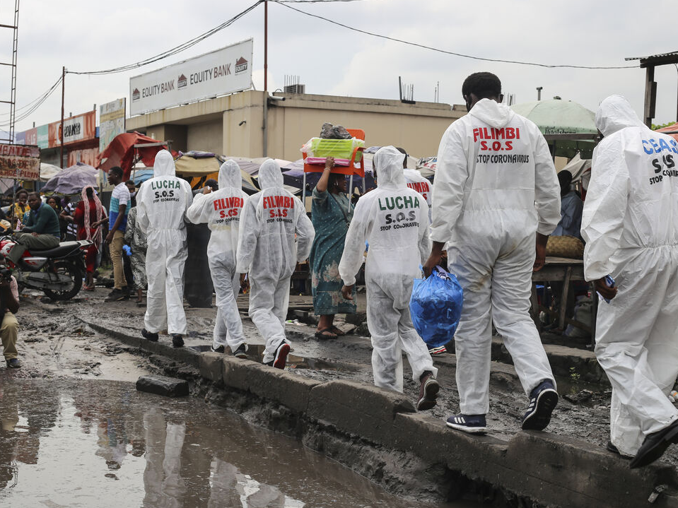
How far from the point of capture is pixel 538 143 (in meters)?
4.44

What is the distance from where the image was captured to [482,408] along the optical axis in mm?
4220

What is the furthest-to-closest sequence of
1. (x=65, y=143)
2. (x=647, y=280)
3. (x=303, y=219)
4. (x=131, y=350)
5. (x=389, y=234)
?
(x=65, y=143)
(x=131, y=350)
(x=303, y=219)
(x=389, y=234)
(x=647, y=280)

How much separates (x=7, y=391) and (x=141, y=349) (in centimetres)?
216

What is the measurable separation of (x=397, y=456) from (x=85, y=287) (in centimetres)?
1126

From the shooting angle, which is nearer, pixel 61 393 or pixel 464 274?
pixel 464 274

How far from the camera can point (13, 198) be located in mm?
15790

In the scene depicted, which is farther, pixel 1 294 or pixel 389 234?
pixel 1 294

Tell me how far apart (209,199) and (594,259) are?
4928mm

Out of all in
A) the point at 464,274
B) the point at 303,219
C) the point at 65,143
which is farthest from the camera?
the point at 65,143

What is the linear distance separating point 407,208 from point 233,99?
20.6 m

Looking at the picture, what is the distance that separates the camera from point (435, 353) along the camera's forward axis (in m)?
7.97

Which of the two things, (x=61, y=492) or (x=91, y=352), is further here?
(x=91, y=352)

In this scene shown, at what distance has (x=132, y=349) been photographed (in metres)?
8.74

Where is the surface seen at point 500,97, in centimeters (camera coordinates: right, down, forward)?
(93, -90, 455)

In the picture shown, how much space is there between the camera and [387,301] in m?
5.74

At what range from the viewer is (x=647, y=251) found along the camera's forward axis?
351cm

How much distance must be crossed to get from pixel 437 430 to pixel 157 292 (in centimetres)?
486

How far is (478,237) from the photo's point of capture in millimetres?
4217

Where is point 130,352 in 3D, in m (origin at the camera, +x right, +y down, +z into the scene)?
(-2.29, 1.08, 8.66)

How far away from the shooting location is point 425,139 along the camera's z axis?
26967 mm

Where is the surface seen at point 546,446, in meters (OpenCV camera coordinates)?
(0.96, 0.89, 3.63)

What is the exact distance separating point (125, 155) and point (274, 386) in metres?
9.31
